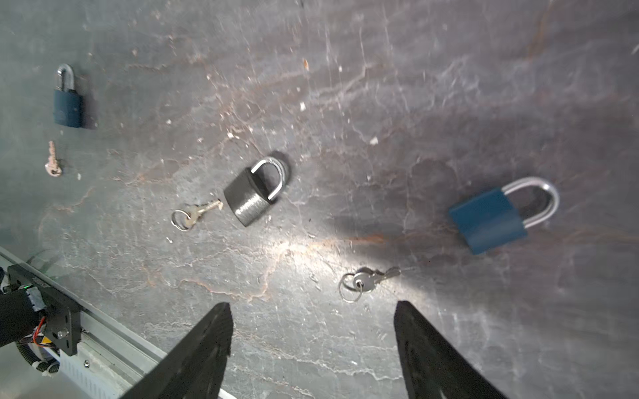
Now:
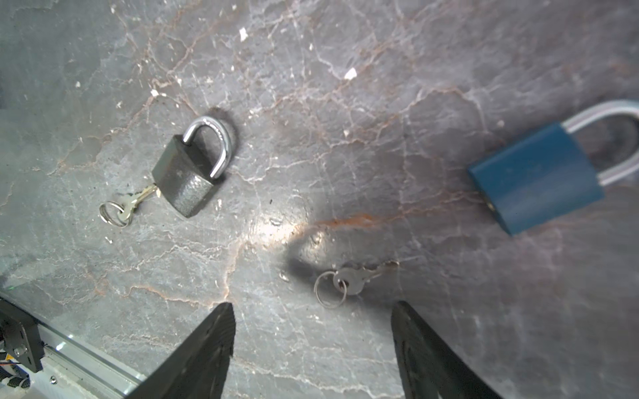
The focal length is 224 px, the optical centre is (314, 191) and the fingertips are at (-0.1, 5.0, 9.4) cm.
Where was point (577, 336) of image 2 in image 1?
[522, 330]
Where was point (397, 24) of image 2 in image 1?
[406, 115]
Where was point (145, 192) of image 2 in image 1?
[212, 205]
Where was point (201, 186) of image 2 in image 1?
[261, 204]
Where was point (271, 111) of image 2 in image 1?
[317, 158]
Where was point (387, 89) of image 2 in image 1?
[397, 153]
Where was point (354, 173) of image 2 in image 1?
[372, 205]
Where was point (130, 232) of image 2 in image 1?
[190, 235]
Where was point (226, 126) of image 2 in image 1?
[284, 164]
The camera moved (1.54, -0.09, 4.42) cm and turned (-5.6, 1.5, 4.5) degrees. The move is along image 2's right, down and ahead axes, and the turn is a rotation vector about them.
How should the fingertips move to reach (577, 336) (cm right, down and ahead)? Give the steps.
Same point in image 1: (522, 330)
Lens distortion: small
Corrected for the turn = (522, 330) rotated by (5.6, -1.5, -4.5) degrees = (510, 284)
Disparity in x = 510 − 577 = -67 px
Pixels from centre = 510 − 314 = 196 px
Depth = (focal length × move right − pixels from centre × move ahead) ÷ disparity = (224 × 1.54 − 196 × 4.42) ÷ (-67) = (344.96 − 866.32) ÷ (-67) = -521.36 ÷ (-67) = 7.8 cm
Right of the camera ≈ 9.2 cm
Down from the camera ≈ 4.8 cm
Offset = (right, down, depth) − fingertips = (9.2, 4.8, 7.8) − (-0.1, 5.0, 9.4) = (9.3, -0.2, -1.6) cm
Between the fingers? no
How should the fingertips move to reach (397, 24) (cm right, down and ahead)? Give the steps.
Same point in image 1: (406, 115)
Lens distortion: small
Corrected for the turn = (406, 115) rotated by (5.6, -1.5, -4.5) degrees = (396, 84)
Disparity in y = 84 − 24 = 60 px
Pixels from centre = 84 − 191 = -107 px
Depth = (focal length × move down − pixels from centre × move ahead) ÷ disparity = (224 × (-0.09) − (-107) × 4.42) ÷ 60 = (-20.16 − (-472.94)) ÷ 60 = 452.78 ÷ 60 = 7.5 cm
Right of the camera ≈ 2.8 cm
Down from the camera ≈ -5.3 cm
Offset = (right, down, depth) − fingertips = (2.8, -5.3, 7.5) − (-0.1, 5.0, 9.4) = (2.9, -10.3, -1.9) cm
Between the fingers? no
